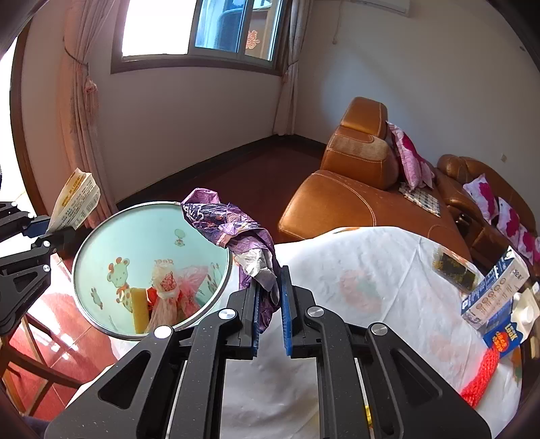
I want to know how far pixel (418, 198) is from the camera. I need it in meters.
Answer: Approximately 1.03 m.
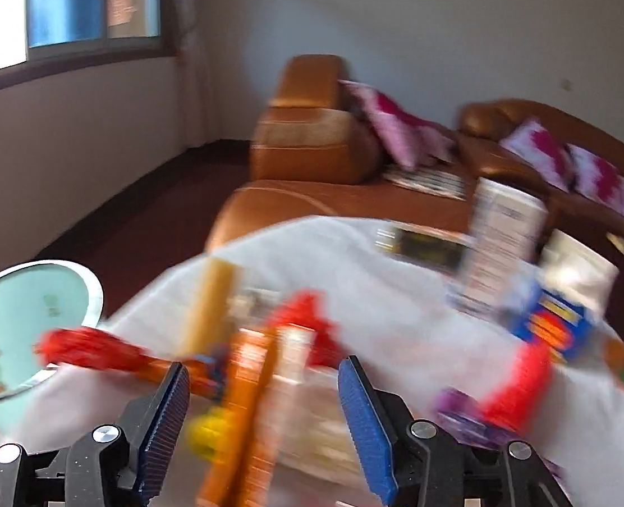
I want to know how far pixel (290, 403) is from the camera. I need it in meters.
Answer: Approximately 0.15 m.
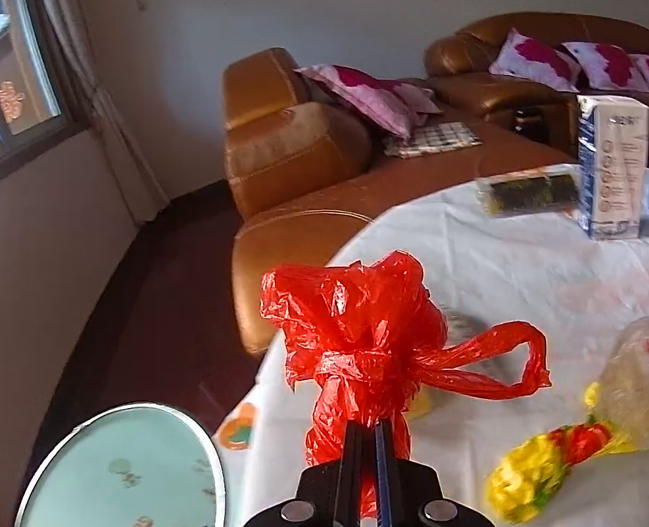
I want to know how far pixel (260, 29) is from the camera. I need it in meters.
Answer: Approximately 2.20 m.
